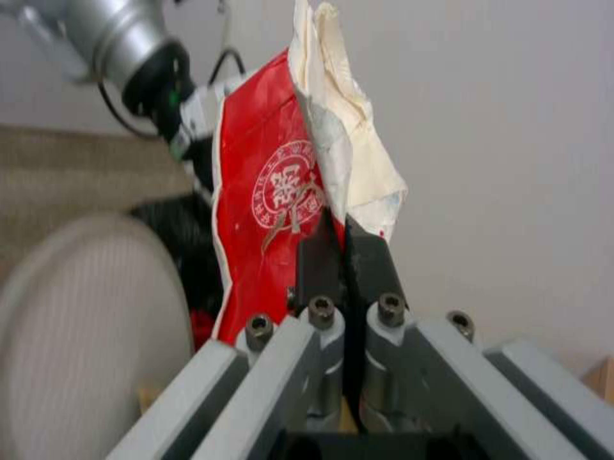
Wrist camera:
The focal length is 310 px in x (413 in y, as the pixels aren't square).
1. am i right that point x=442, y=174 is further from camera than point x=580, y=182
Yes.
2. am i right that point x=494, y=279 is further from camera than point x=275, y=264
Yes.
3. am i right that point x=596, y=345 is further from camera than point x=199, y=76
No.
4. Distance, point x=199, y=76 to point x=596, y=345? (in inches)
43.5 inches.
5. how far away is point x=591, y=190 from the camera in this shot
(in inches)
17.0 inches.
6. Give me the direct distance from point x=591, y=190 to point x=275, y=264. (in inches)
19.8 inches.
